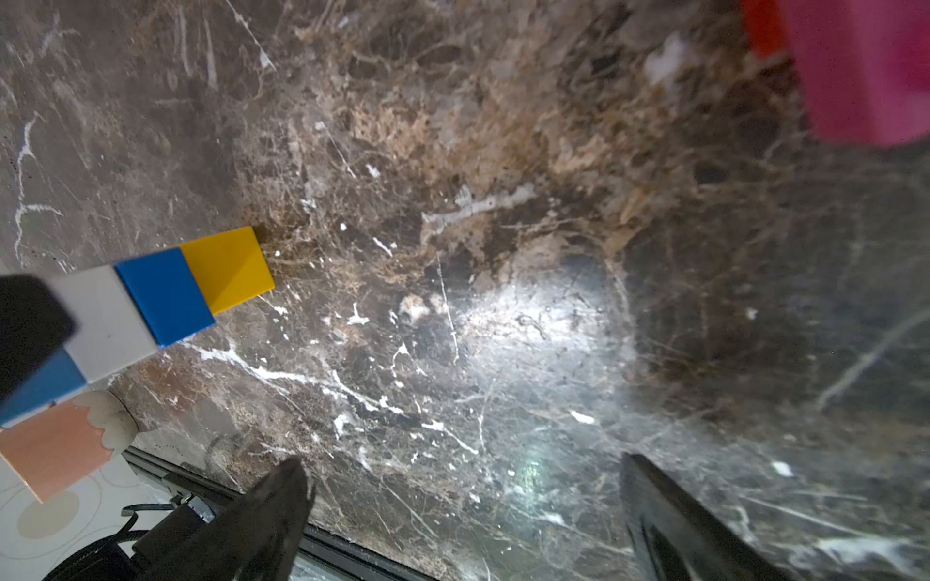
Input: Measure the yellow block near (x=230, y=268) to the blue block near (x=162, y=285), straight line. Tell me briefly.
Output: About 3.2 centimetres.
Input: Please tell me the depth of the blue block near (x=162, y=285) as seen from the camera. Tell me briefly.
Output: Roughly 12.2 centimetres.
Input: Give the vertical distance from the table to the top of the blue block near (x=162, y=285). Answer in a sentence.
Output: Its top is 5.6 centimetres up.
